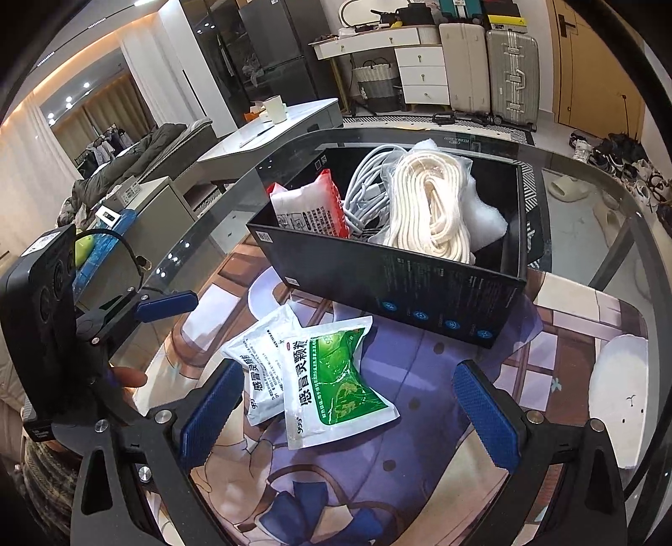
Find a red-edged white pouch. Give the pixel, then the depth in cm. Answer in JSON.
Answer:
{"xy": [309, 210], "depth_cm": 15.3}

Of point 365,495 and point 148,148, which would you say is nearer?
point 365,495

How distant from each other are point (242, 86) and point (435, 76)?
1.923 meters

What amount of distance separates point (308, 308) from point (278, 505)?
0.147 m

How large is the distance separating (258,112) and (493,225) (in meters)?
2.588

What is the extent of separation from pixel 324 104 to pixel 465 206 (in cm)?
116.2

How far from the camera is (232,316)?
0.213 meters

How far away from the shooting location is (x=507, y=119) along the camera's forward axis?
119.2 cm

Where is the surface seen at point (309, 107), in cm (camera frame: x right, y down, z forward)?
(-18.6, -88.1, 100.3)

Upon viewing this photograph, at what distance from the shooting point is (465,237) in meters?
0.150

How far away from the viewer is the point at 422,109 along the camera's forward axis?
1.534m

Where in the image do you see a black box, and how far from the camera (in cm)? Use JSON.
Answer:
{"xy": [403, 290], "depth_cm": 14.4}

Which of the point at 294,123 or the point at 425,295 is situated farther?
the point at 294,123

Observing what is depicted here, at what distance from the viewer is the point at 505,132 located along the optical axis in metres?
1.175

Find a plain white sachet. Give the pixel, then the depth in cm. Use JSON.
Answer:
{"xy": [263, 366], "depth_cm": 15.9}

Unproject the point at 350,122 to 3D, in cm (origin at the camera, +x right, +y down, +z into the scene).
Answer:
(1.9, -130.1, 168.2)

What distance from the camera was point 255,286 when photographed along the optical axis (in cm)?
22.8

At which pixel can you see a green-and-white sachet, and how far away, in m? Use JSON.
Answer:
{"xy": [336, 378], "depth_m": 0.142}

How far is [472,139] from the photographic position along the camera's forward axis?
0.336 m

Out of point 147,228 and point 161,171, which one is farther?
point 161,171

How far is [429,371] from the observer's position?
148 millimetres
